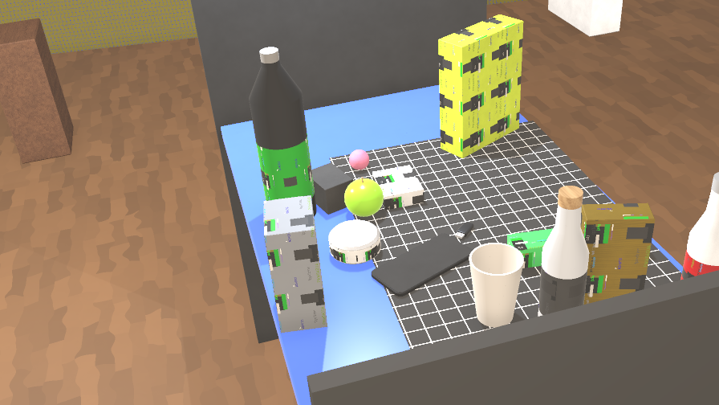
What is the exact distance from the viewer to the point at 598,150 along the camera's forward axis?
9.098 feet

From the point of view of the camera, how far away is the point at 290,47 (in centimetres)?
166.1

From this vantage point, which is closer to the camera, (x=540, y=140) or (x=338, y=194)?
(x=338, y=194)

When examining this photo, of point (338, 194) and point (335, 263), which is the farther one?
point (338, 194)

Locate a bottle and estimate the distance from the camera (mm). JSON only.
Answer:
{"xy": [564, 257], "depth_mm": 992}

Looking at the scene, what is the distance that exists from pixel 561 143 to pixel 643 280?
1842 millimetres

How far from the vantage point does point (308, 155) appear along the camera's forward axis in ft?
4.340

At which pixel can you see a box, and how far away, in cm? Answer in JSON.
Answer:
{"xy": [294, 263], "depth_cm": 106.5}

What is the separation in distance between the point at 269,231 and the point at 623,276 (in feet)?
1.604

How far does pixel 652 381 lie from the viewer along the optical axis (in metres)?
0.747

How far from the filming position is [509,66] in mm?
1499

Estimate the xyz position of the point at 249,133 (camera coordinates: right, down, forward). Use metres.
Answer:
(-0.237, -0.149, 1.672)

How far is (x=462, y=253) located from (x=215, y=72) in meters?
0.716

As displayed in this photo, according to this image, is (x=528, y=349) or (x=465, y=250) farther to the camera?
(x=465, y=250)

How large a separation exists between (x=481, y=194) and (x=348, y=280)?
32.8 centimetres

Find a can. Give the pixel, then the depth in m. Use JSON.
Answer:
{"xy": [355, 242], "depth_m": 1.247}

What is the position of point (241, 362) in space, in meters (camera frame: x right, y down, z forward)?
(-0.306, 0.415, 2.009)

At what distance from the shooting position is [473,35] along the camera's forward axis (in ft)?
4.689

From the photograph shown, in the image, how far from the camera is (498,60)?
1471 millimetres

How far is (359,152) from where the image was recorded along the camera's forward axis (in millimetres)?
1486
